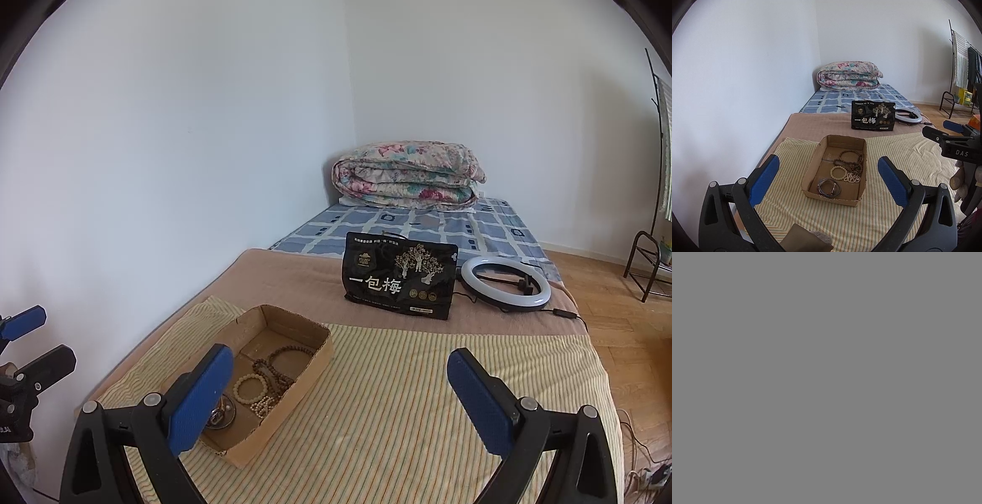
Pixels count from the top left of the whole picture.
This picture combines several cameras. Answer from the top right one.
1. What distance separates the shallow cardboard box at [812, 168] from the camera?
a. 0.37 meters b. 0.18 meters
a. 0.37 meters
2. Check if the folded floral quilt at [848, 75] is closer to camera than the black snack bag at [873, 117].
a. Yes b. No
b. No
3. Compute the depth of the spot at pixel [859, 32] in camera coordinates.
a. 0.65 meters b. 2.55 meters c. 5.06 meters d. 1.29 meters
d. 1.29 meters
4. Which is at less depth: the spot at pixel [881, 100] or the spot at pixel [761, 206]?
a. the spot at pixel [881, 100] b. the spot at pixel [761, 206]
b. the spot at pixel [761, 206]
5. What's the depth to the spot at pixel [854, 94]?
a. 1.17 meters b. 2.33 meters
a. 1.17 meters
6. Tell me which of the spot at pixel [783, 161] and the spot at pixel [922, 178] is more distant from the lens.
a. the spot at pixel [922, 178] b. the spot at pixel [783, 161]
b. the spot at pixel [783, 161]
